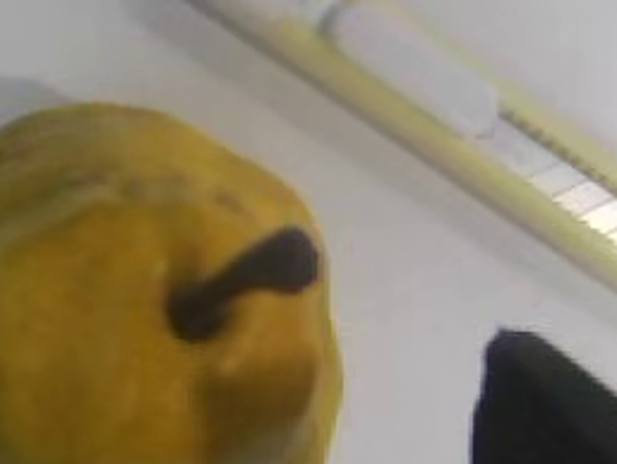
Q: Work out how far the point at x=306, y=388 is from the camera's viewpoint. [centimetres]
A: The camera is 10.4 centimetres from the point at x=306, y=388.
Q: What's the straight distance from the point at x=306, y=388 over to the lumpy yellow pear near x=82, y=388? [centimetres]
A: Best guess: 1.9 centimetres.
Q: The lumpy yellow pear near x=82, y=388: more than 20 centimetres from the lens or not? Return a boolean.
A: False
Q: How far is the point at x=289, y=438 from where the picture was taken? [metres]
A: Somewhere near 0.106 metres.
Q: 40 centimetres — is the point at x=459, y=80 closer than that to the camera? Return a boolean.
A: True
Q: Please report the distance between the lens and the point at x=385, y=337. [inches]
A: It's 7.7 inches away.
